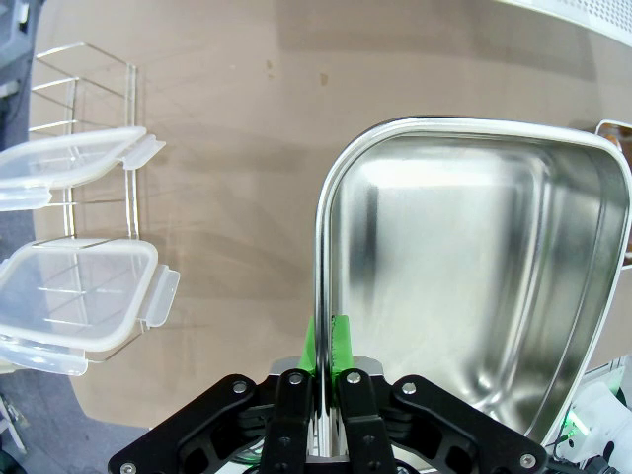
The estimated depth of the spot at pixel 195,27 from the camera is 33.0 cm.
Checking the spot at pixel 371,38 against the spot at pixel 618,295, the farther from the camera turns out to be the spot at pixel 618,295.
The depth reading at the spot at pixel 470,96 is 35.1 cm.
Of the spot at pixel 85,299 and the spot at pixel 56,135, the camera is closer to the spot at pixel 85,299.
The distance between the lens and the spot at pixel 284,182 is 36.0 cm.
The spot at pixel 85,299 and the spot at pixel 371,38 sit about 38.5 cm from each other.
